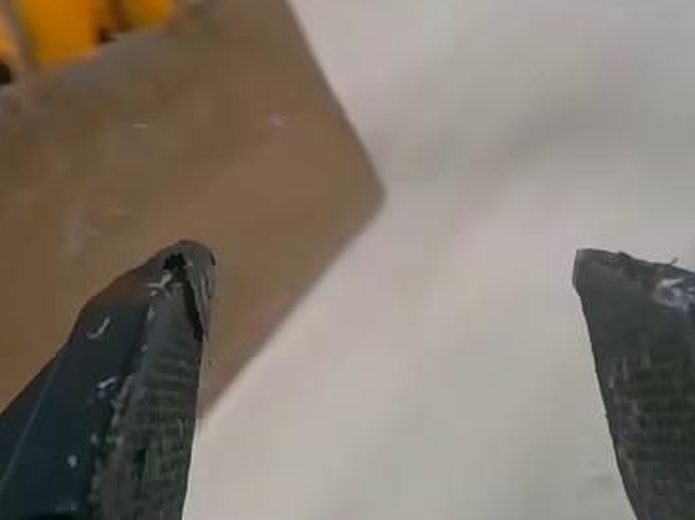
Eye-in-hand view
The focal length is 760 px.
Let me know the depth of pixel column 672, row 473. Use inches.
Pixel column 672, row 473 sits about 3.0 inches away.

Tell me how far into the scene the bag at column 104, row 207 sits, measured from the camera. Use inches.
The depth is 10.2 inches.

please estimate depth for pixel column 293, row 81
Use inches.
Its depth is about 12.7 inches.

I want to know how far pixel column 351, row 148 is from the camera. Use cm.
Estimated at 34.9 centimetres.

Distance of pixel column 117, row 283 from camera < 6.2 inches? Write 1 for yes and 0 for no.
1

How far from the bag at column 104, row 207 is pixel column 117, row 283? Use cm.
roughly 18.5 centimetres

